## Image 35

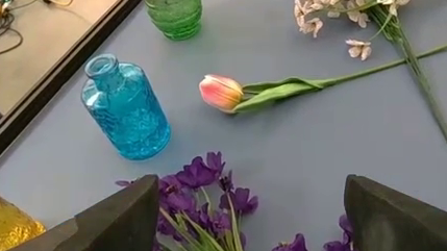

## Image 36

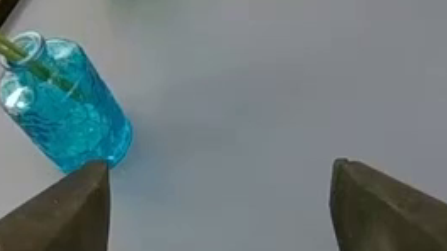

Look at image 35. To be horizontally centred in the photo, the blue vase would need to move right.
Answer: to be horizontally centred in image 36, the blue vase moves right.
